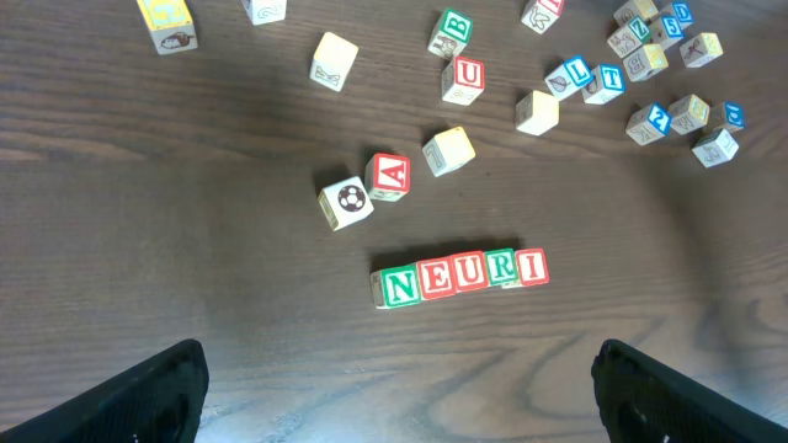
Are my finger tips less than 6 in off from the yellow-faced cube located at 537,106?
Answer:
no
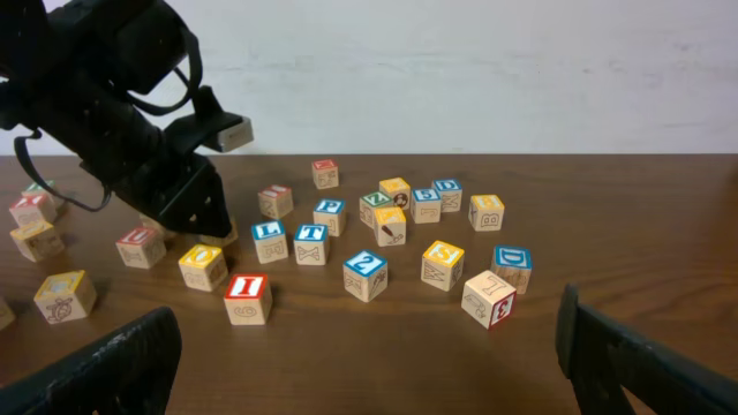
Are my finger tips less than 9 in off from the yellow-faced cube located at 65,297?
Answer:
no
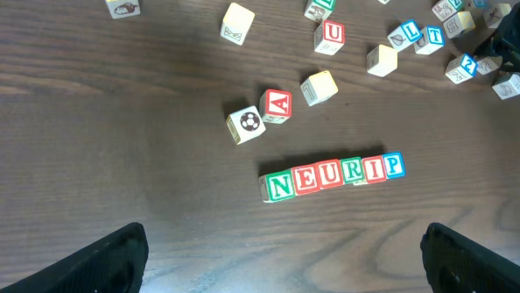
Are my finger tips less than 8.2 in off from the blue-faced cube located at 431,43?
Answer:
no
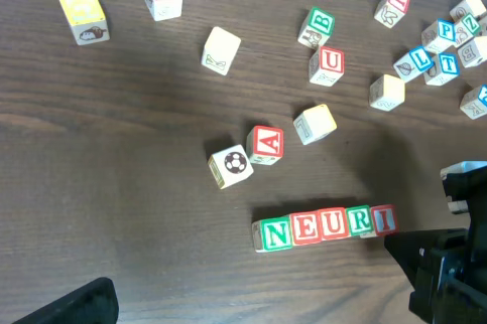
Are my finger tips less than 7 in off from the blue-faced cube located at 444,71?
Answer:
no
